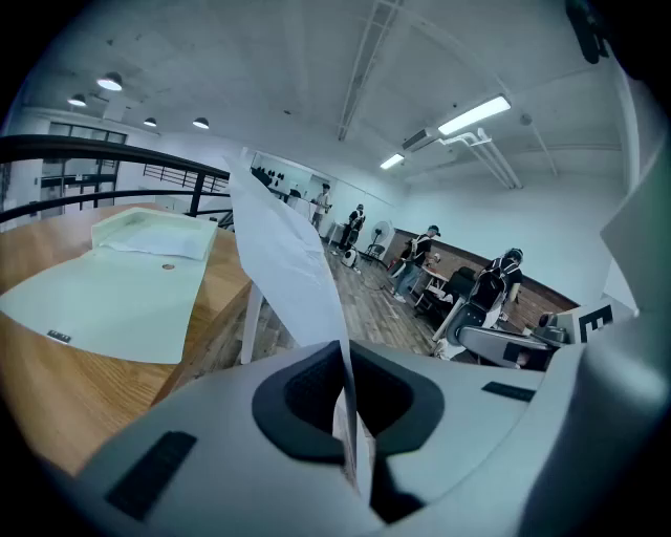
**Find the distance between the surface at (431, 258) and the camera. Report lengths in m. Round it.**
3.06

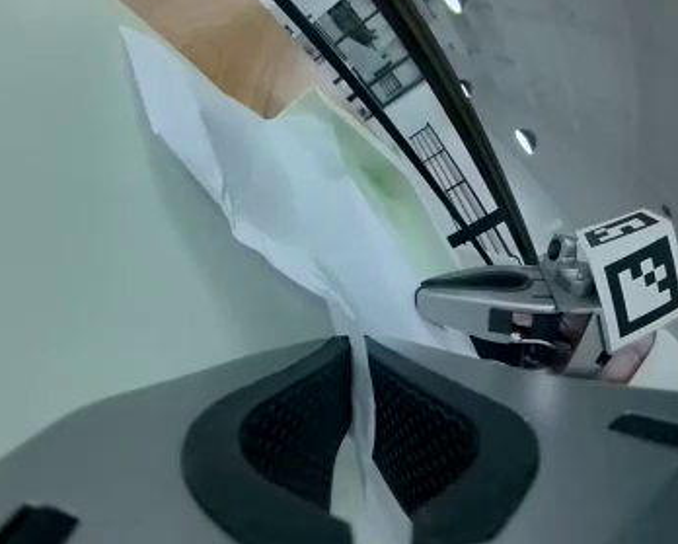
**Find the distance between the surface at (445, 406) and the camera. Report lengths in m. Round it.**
0.07

